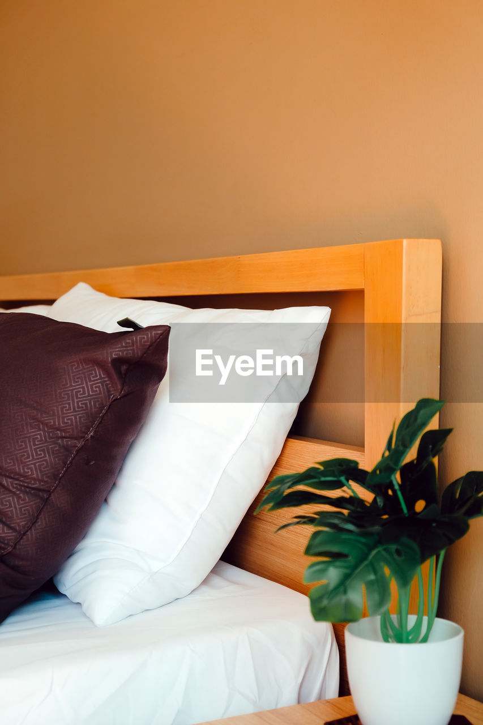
1. Tell me the distance from the camera to the second white pillow seen at [186, 453]. (Unit: cm) Number only.
133.5
2. the green leaf seen at [356, 574] how wide
(Unit: cm) Number only.
11.3
